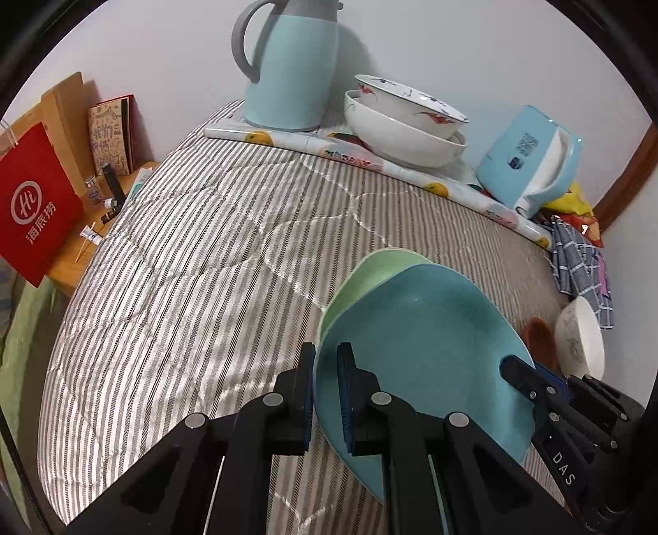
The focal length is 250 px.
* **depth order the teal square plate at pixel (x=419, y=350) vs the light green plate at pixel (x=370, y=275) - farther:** The light green plate.
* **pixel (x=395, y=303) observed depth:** 147mm.
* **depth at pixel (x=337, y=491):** 131mm.
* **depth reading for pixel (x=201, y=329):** 170mm.
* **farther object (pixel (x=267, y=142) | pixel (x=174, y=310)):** Pixel (x=267, y=142).
